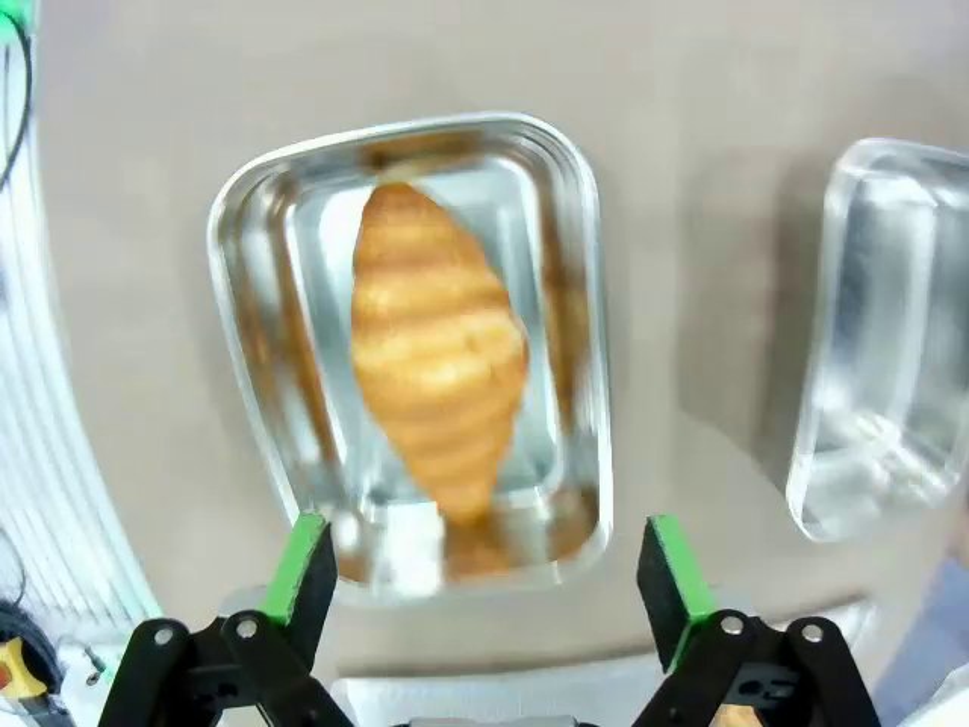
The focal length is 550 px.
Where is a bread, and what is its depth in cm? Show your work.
Position in the image: (439, 344)
Edges: (352, 353), (527, 353)
Apparent size = 527 - 352 = 175 px
Actual size ≈ 6.7 cm
Depth = focal length * actual size / apparent size = 550 * 6.7 / 175 = 21.1 cm
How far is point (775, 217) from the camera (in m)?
0.226
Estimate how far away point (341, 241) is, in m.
0.221
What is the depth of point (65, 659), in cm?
45.7
